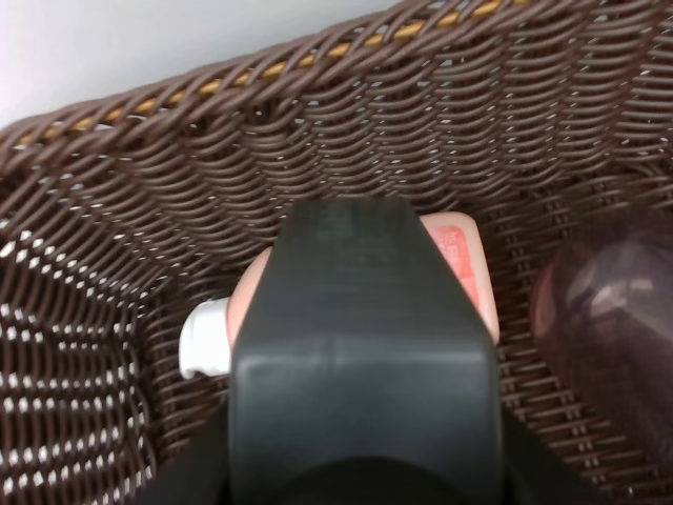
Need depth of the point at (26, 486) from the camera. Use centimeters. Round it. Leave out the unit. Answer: 24
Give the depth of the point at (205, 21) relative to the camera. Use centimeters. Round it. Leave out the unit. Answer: 29
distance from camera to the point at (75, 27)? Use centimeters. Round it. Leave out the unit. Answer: 29
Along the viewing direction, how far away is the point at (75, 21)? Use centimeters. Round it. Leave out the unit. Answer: 29
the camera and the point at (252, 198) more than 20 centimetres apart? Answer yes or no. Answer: yes
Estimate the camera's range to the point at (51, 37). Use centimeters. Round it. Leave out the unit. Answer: 29
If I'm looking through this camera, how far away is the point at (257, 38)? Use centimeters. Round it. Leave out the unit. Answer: 29
